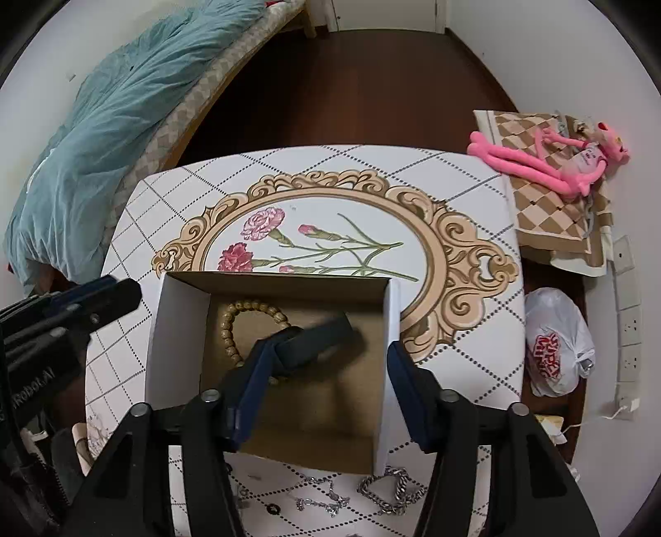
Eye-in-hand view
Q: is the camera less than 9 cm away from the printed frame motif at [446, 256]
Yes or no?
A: No
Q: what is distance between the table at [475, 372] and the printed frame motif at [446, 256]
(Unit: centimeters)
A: 10.7 cm
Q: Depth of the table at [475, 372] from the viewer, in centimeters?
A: 18.1 cm
